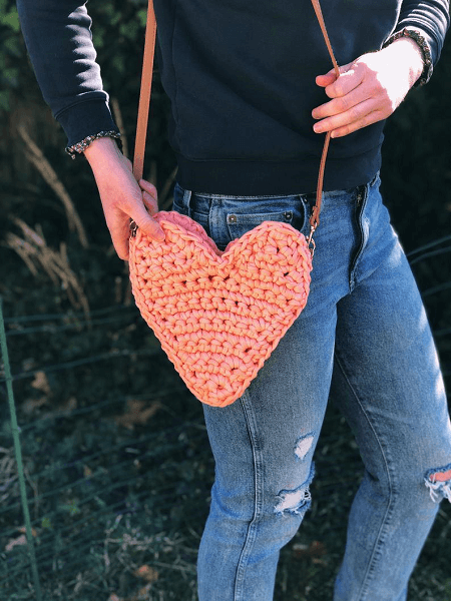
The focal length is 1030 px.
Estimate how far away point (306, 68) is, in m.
1.30
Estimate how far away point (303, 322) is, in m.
1.36
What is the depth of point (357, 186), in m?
1.40
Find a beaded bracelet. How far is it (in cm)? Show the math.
Position in the image: (422, 48)
Edge pixels: (402, 29), (430, 77)
Size in the image = √((430 - 402)² + (77 - 29)²) = 56 px
Physical size ≈ 7.7 cm
Depth = focal length × physical size / size in the image = 1030 × 7.7 / 56 = 141.6 cm
